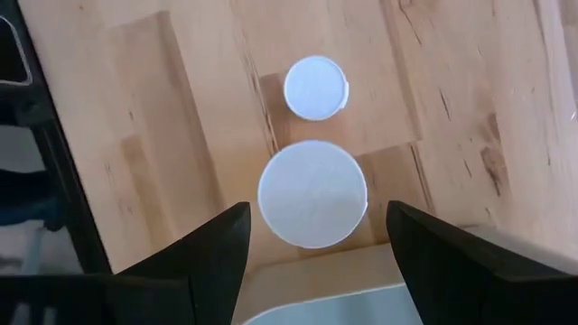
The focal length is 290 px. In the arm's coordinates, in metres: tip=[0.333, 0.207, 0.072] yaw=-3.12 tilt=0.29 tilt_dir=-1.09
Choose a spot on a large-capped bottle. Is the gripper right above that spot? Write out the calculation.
Large-capped bottle: at (312, 193)
Going straight down, the gripper lands at: (324, 205)
Gap right in the image ≈ -0.005 m
Gap up in the image ≈ 0.004 m
Image right, in the arm's axes = (cos(yaw), sin(yaw)) = (cos(-3.12), sin(-3.12)) = (-1.000, -0.022)
Image up, in the arm's axes = (-sin(yaw), cos(yaw)) = (0.022, -1.000)
Move = gap right × image right + gap up × image up = -0.005 × (-1.000, -0.022) + 0.004 × (0.022, -1.000) = (0.005, -0.004) m
Goal = tip + move = (0.333, 0.207) + (0.005, -0.004) = (0.338, 0.203) m
Distance to move = √(0.005² + (-0.004)²) = 0.006 m
Lined up (within 0.02 m)? 0.006 < 0.02, so yes
